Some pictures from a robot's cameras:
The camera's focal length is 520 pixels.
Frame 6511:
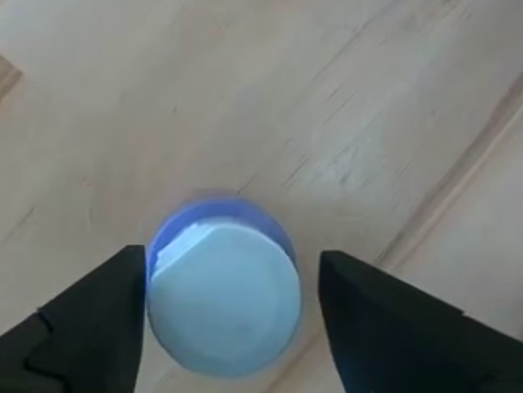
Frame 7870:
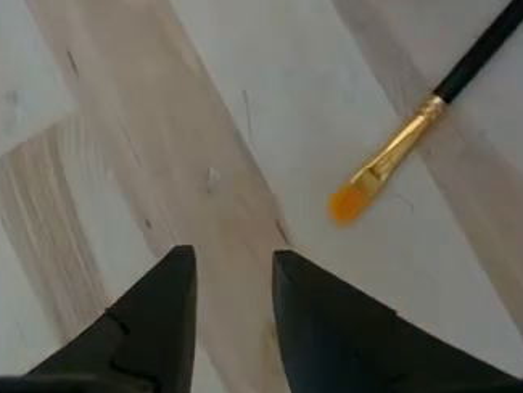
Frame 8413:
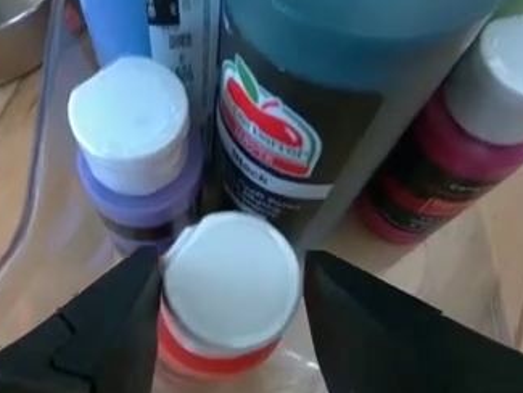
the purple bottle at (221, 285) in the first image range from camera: 90mm
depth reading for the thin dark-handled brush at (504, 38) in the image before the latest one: 160mm
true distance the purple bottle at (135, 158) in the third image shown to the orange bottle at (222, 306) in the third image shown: 36mm
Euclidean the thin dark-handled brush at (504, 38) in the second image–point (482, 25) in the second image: 7mm
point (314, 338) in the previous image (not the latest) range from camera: 84mm
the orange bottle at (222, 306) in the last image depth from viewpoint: 103mm
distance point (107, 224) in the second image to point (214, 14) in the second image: 77mm
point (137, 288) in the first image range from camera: 93mm
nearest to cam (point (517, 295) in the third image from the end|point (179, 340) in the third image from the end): point (179, 340) in the third image from the end
